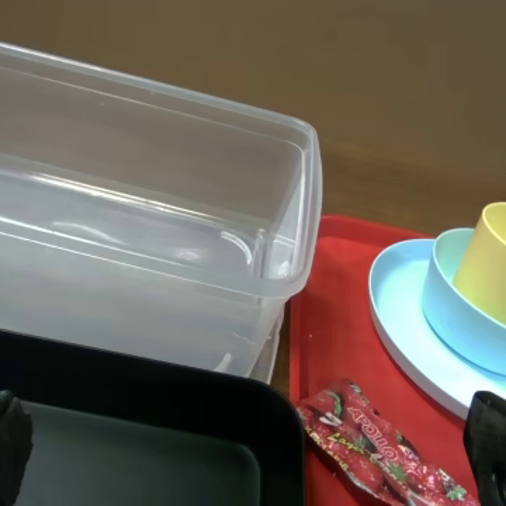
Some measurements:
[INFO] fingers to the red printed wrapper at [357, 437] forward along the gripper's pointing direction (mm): 103
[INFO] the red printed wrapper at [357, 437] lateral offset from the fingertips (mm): 58 right
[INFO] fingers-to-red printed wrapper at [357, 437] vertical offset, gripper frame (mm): 122 down
